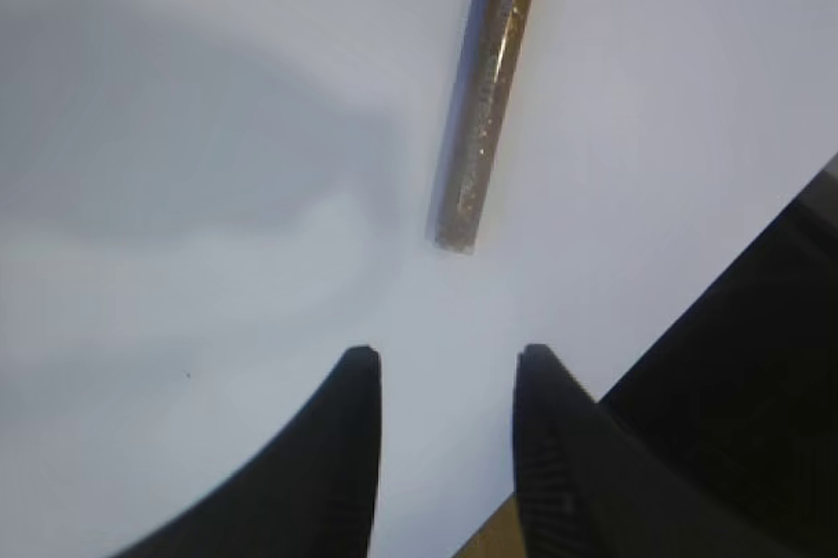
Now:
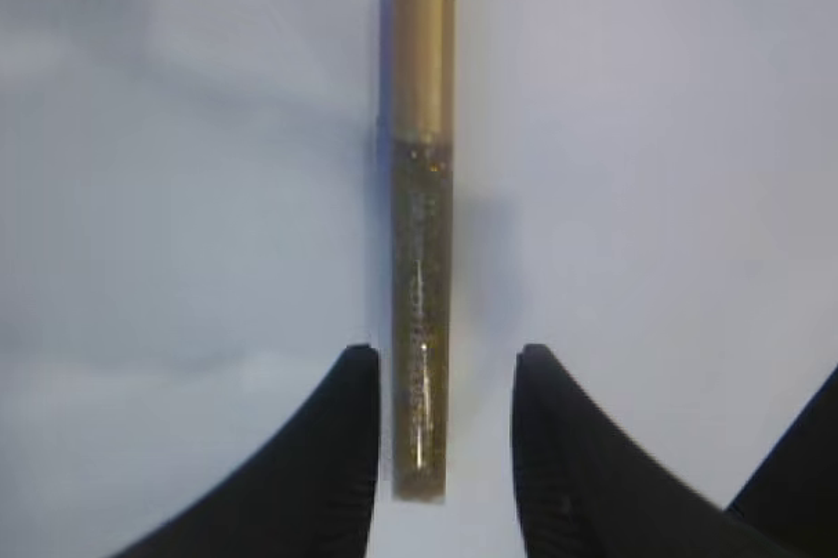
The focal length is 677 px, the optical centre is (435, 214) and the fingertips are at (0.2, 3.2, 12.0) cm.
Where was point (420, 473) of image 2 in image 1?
[460, 217]
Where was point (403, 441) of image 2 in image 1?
[454, 192]
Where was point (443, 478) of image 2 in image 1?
[475, 234]
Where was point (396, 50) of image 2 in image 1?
out of view
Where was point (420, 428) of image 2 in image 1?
[467, 185]
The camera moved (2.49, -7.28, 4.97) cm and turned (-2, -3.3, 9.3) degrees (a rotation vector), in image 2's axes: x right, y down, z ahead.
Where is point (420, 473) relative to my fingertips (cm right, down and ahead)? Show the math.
Same point in image 1: (460, 217)
Lens distortion: small
With the camera's turn undone = (460, 217) rotated by (2, 3.3, -9.3) degrees = (497, 186)
Disparity in y = 186 - 473 = -287 px
Pixels from centre = 186 - 214 = -28 px
Depth = (focal length * move down - pixels from centre * move ahead) / disparity = (677 * (-7.28) - (-28) * 4.97) / (-287) = (-4928.56 - (-139.16)) / (-287) = -4789.4 / (-287) = 16.7 cm
Right of the camera = (x - centre x) * depth / focal length = (420 - 435) * 16.7 / 677 = -0.4 cm
Down from the camera = (y - centre y) * depth / focal length = (473 - 214) * 16.7 / 677 = 6.4 cm
From the fingertips = (right, down, depth) - fingertips = (-0.4, 6.4, 16.7) - (0.2, 3.2, 12.0) = (-0.6, 3.2, 4.7) cm
Between the fingers? no
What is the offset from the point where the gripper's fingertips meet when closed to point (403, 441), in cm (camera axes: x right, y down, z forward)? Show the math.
Same point in image 1: (454, 192)
Lens distortion: small
With the camera's turn undone = (454, 192) rotated by (2, 3.3, -9.3) degrees = (487, 162)
Disparity in y = 162 - 441 = -279 px
Pixels from centre = 162 - 214 = -52 px
Depth = (focal length * move down - pixels from centre * move ahead) / disparity = (677 * (-7.28) - (-52) * 4.97) / (-279) = (-4928.56 - (-258.44)) / (-279) = -4670.12 / (-279) = 16.7 cm
Right of the camera = (x - centre x) * depth / focal length = (403 - 435) * 16.7 / 677 = -0.8 cm
Down from the camera = (y - centre y) * depth / focal length = (441 - 214) * 16.7 / 677 = 5.6 cm
From the fingertips = (right, down, depth) - fingertips = (-0.8, 5.6, 16.7) - (0.2, 3.2, 12.0) = (-1.0, 2.4, 4.7) cm
Between the fingers? no
